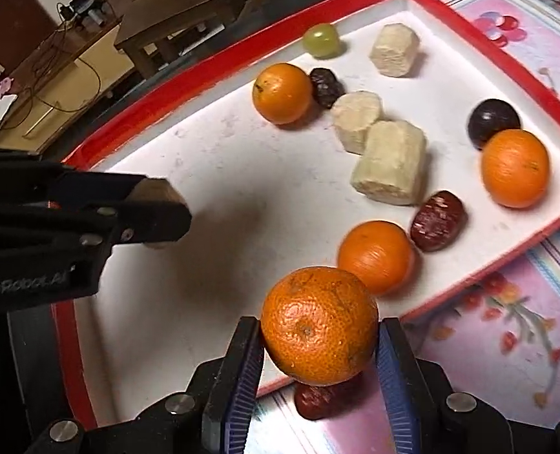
Calculate the distance from the point at (212,370) to the point at (173,158). (in centimetres) Answer in JSON.
Answer:
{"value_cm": 19.6}
Calculate the distance from the point at (46,394) to the point at (103,66). (in centimetres) Answer in JSON.
Answer:
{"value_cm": 156.5}
Calculate the distance from the point at (256,151) to the point at (529,240). (in centimetres) Answer in JSON.
Answer:
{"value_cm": 16.1}
Is the point at (529,240) nearer to the point the photo was taken from than the point at (46,394)? Answer in JSON.
Answer:
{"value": true}
How far does the point at (212,370) lie from the point of view of this shot (centimetres)? Answer in JSON.
Answer:
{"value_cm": 9.3}
In terms of distance from the camera, by what margin does the point at (103,66) exceed the point at (173,158) (centimetres)? Answer in JSON.
Answer:
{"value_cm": 118.3}
